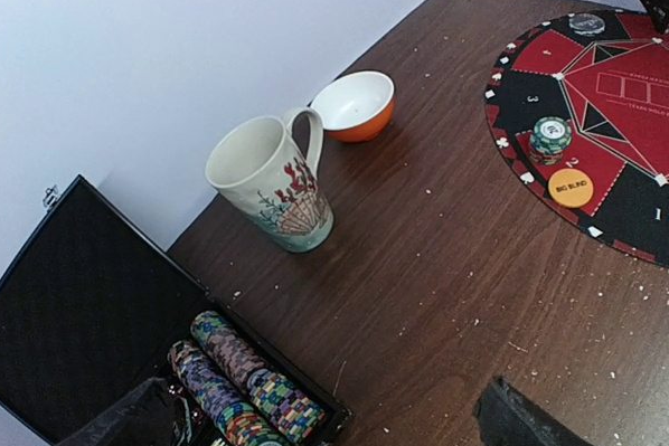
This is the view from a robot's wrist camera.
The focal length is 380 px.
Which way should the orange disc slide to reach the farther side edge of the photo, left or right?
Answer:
left
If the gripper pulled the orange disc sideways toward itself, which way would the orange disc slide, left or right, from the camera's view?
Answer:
left
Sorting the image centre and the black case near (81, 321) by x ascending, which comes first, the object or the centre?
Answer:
the object
